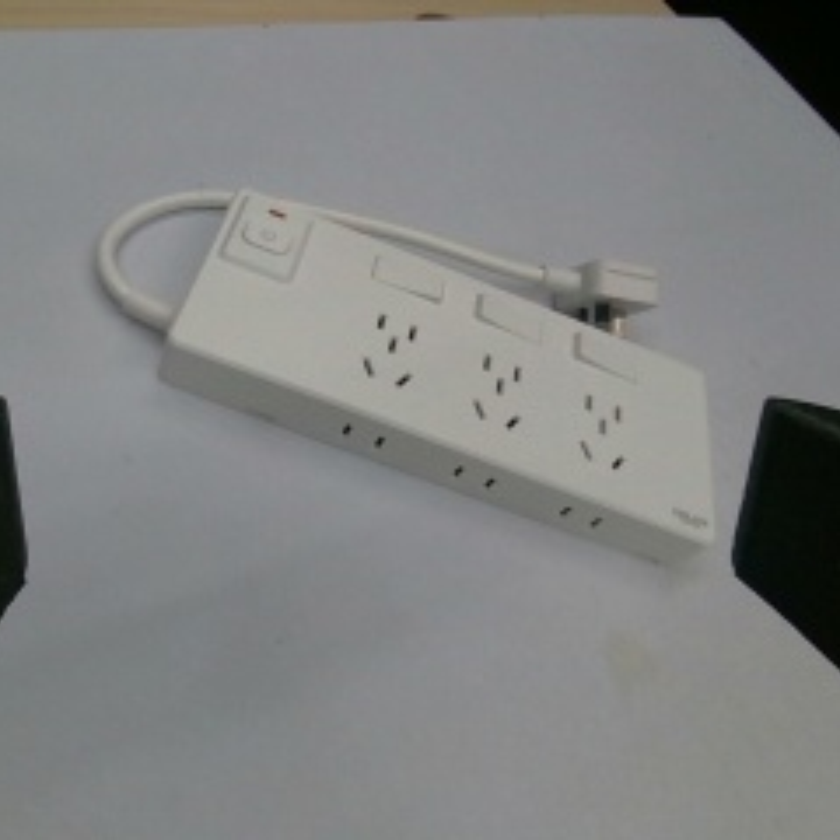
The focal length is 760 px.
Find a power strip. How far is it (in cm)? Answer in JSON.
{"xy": [337, 334], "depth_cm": 27.9}
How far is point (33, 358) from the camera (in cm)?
26.9
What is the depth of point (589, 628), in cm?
26.8
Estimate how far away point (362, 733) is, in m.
0.231
